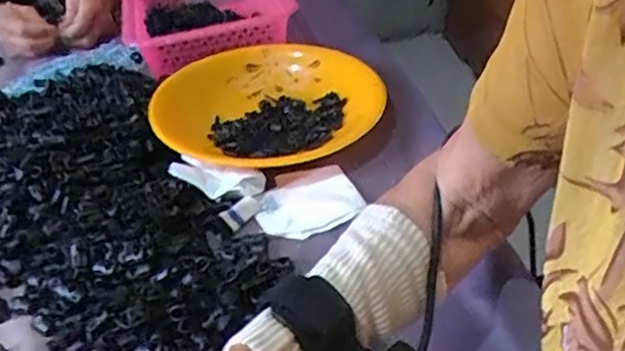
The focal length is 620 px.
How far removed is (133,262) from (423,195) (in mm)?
244

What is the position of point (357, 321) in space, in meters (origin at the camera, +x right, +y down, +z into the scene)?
(0.024, 0.079, 0.331)

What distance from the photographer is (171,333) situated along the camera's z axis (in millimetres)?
434

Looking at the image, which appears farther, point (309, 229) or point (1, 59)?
point (1, 59)

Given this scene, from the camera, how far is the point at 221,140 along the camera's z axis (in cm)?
64.2

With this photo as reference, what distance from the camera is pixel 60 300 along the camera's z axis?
48.2 cm

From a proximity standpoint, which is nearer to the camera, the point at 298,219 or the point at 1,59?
the point at 298,219

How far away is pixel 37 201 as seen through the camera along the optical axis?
561mm

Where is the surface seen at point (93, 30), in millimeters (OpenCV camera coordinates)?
(-339, -225, 956)

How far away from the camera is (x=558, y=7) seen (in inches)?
10.26

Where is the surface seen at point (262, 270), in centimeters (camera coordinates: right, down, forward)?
(-3.9, 7.5, 48.5)

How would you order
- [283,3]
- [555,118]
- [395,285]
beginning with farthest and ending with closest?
[283,3] → [395,285] → [555,118]

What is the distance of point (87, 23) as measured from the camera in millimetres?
955

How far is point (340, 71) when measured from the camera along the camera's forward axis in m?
0.74

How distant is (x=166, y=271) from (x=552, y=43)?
0.33 meters

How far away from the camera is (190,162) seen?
60.0 cm

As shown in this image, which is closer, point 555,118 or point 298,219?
point 555,118

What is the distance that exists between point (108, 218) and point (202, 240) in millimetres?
83

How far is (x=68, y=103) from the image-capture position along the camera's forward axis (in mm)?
678

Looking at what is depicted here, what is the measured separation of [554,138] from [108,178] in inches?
16.52

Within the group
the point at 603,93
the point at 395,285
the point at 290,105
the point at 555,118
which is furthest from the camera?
the point at 290,105

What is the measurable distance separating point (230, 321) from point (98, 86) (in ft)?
1.22

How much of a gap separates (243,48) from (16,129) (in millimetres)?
282
